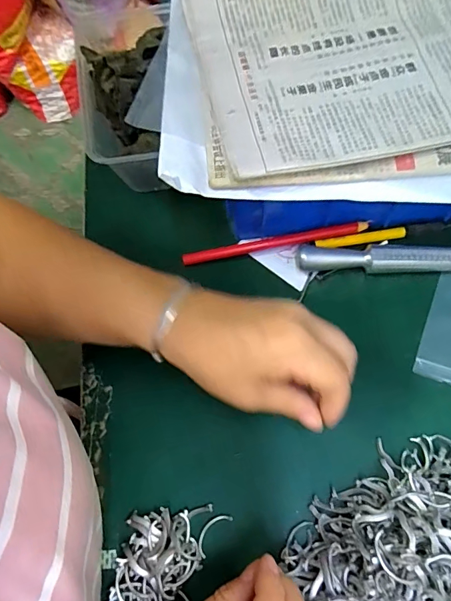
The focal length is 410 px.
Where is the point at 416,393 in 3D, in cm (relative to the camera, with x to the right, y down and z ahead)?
(15.5, 7.9, 31.4)

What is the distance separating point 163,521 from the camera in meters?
0.270

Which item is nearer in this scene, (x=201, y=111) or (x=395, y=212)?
(x=201, y=111)

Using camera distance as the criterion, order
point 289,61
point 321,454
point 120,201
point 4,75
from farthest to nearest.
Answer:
point 4,75 > point 120,201 > point 289,61 > point 321,454

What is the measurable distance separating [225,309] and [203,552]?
0.178 metres

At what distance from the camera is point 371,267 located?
0.351 metres

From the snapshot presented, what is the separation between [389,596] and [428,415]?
0.142 metres

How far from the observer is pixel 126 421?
31.7 centimetres

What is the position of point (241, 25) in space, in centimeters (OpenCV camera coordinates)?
(1.4, -19.4, 34.2)

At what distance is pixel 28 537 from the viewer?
0.582 feet

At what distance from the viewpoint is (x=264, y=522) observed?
275 millimetres

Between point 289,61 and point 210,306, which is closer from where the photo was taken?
point 210,306

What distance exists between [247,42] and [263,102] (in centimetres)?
6.0

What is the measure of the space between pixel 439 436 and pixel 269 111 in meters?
0.269

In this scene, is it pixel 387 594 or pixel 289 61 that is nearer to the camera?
pixel 387 594

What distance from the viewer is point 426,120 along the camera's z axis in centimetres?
29.4

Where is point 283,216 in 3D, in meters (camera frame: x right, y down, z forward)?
(0.053, -0.068, 0.381)

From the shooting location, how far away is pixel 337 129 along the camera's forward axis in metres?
0.298

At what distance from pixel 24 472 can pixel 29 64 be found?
5.242ft

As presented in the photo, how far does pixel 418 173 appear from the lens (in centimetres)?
29.3

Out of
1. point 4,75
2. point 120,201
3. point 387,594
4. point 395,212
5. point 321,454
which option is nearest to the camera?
point 387,594

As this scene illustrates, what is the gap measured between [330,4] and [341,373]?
0.929ft

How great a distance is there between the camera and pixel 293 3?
1.140ft
